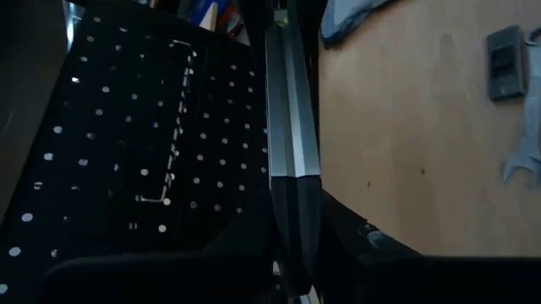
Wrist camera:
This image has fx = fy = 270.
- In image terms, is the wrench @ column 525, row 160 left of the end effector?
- No.
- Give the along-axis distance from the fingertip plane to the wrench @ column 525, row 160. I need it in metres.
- Around 0.115 metres to go.
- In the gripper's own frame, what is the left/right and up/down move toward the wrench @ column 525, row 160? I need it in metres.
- Move the gripper 0.201 metres to the right and 0.026 metres down.
